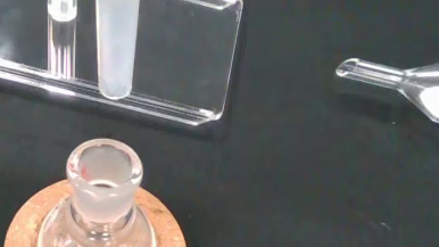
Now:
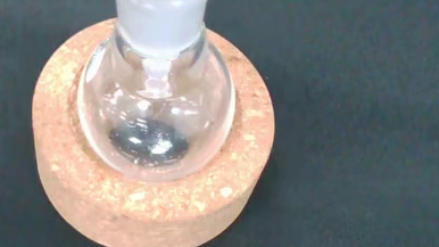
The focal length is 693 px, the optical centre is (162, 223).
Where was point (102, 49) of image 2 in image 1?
[58, 209]
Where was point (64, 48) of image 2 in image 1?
[28, 204]
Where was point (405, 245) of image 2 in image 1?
out of view
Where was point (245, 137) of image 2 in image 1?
out of view
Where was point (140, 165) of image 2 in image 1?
out of view
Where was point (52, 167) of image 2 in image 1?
out of view
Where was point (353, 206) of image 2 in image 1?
out of view
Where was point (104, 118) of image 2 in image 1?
out of view
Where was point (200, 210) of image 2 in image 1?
out of view
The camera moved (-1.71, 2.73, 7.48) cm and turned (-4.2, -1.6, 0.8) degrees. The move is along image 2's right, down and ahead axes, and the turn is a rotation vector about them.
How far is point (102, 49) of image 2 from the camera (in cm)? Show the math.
Match in image 1: (58, 209)
Lens distortion: small
Without the rotation = (58, 209) rotated by (4.2, 1.6, -0.8) degrees = (77, 159)
Parallax in y = 159 - 49 = 110 px
Pixels from centre = 159 - 223 = -64 px
Depth = (focal length * move down - pixels from centre * move ahead) / parallax = (693 * 2.73 - (-64) * 7.48) / 110 = (1891.89 - (-478.72)) / 110 = 2370.61 / 110 = 21.6 cm
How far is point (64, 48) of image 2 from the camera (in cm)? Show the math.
Match in image 1: (28, 204)
Lens distortion: small
Without the rotation = (28, 204) rotated by (4.2, 1.6, -0.8) degrees = (47, 155)
Parallax in y = 155 - 48 = 107 px
Pixels from centre = 155 - 223 = -68 px
Depth = (focal length * move down - pixels from centre * move ahead) / parallax = (693 * 2.73 - (-68) * 7.48) / 107 = (1891.89 - (-508.64)) / 107 = 2400.53 / 107 = 22.4 cm
